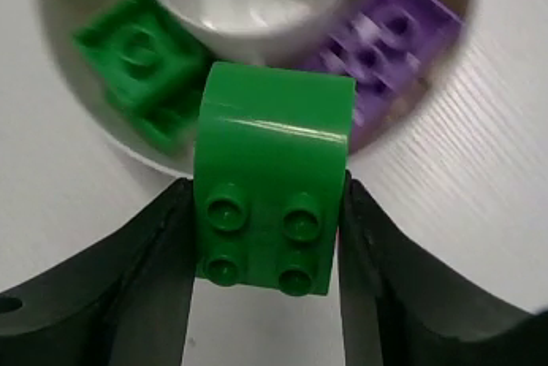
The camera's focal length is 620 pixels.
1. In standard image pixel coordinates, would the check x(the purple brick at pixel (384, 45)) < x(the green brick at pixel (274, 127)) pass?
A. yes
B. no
B.
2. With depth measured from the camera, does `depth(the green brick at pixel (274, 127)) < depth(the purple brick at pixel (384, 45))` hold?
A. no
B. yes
B.
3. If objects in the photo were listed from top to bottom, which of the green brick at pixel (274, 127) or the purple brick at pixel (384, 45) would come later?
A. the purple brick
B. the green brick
B.
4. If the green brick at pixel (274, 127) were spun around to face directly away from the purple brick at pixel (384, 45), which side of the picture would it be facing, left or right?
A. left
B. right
A.
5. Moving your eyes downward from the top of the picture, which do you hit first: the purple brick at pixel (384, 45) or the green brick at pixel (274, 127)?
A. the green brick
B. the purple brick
B.
